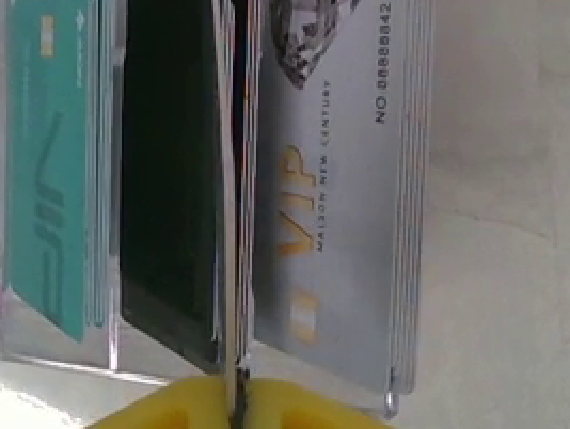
Question: What distance is the surface at (468, 304) from the camera at?
(1) 168 mm
(2) 544 mm
(3) 249 mm
(4) 368 mm
Answer: 3

Question: The surface at (487, 235) is how far from the camera?
(1) 380 mm
(2) 245 mm
(3) 590 mm
Answer: 2

Question: distance camera the surface at (291, 112)
(1) 296 mm
(2) 193 mm
Answer: 2

Question: Q: distance between the surface at (291, 112) and the surface at (487, 235)?
(1) 28 mm
(2) 48 mm
(3) 82 mm
Answer: 3

Question: Compare the depth of the surface at (387, 103) and the surface at (52, 54). Which is farther?
(1) the surface at (387, 103)
(2) the surface at (52, 54)
Answer: 2

Question: depth of the surface at (453, 24) relative to the surface at (280, 248), how much more
(1) 33 mm
(2) 69 mm
(3) 145 mm
Answer: 1

Question: How far from the surface at (387, 103) is the surface at (468, 304)?
(1) 159 mm
(2) 58 mm
(3) 96 mm
Answer: 3

